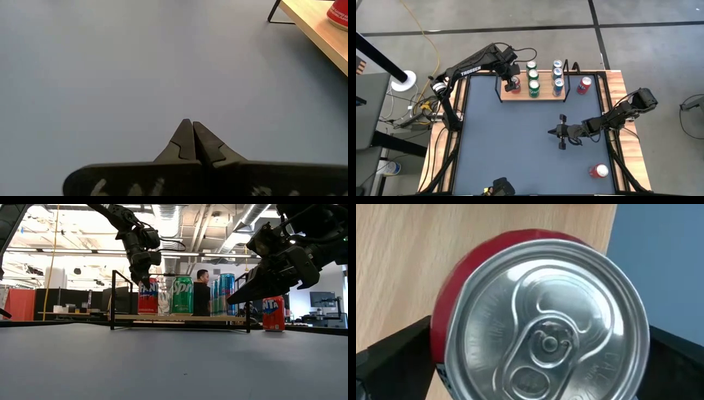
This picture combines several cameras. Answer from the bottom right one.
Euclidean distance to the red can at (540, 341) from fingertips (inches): 1.4
